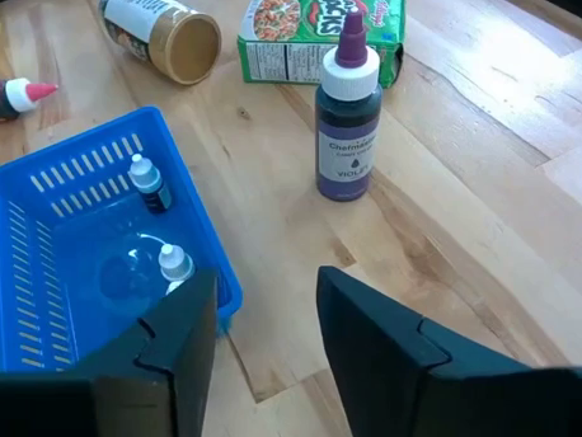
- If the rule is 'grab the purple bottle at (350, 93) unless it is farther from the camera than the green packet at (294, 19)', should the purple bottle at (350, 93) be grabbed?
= yes
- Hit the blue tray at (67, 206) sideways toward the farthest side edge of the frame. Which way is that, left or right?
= right
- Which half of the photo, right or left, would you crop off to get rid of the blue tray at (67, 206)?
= left
